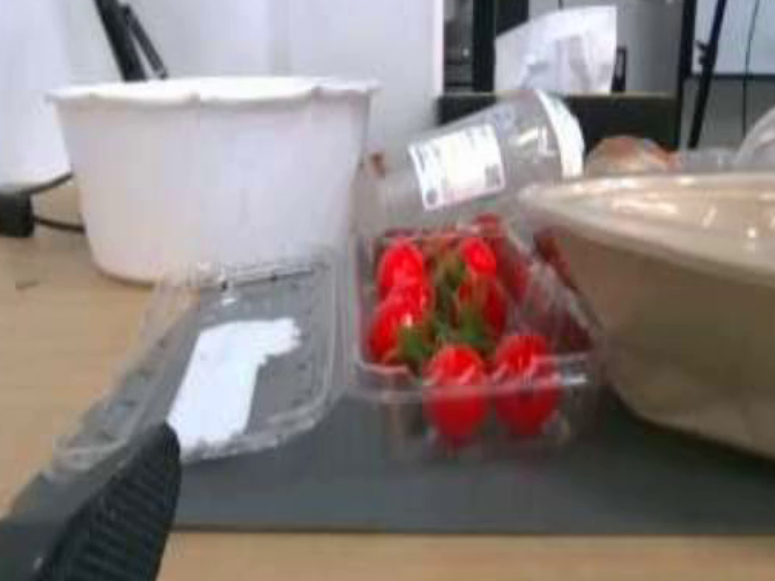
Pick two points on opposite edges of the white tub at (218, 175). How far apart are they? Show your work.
Real span ≈ 17.0 cm
Opposite edges: (79, 185), (354, 166)
Apparent span = √((354 − 79)² + (185 − 166)²) = 276 px
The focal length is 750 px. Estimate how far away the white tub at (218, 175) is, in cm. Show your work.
Distance from the camera = focal length × real span / apparent span = 750 × 17.0 / 276 = 46.2 cm
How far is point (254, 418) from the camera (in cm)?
27.8
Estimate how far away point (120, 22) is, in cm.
66.1
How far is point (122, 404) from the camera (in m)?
0.300
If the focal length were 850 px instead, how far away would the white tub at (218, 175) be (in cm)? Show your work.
Distance from the camera = focal length × real span / apparent span = 850 × 17.0 / 276 = 52.4 cm
